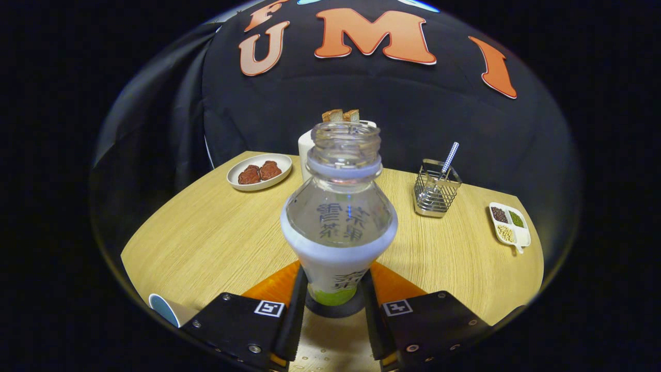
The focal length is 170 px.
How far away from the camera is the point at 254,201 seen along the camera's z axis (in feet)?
1.255

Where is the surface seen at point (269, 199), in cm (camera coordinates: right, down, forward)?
(-15.9, 1.8, 39.0)

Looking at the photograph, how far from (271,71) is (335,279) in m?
0.734

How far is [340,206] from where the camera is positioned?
0.236ft

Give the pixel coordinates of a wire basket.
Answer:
[437, 194]

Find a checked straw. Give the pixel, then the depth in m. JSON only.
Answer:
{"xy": [449, 157], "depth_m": 0.307}

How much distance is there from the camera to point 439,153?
426mm

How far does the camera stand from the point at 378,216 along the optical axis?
0.250ft

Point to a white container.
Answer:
(305, 150)

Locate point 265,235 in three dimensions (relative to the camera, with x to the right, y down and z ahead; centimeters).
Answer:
(-13.2, 9.2, 29.1)

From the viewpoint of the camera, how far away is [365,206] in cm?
7.4

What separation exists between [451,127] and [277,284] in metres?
0.537

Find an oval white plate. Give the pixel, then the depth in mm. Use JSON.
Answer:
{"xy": [260, 172], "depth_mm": 463}

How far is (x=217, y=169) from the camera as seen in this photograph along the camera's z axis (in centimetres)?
57.8

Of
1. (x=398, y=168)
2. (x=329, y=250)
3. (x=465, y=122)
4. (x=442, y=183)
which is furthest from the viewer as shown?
(x=398, y=168)

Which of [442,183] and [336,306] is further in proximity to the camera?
[442,183]

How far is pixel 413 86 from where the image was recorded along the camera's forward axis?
0.336m

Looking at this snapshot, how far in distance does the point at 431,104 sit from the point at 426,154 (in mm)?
176

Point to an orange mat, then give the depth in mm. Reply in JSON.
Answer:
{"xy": [273, 287], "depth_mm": 92}

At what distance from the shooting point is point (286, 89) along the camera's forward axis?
487mm

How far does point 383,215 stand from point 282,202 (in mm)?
332

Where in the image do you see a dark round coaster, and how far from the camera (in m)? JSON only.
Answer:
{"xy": [333, 310], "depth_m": 0.160}

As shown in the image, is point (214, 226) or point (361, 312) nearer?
point (361, 312)
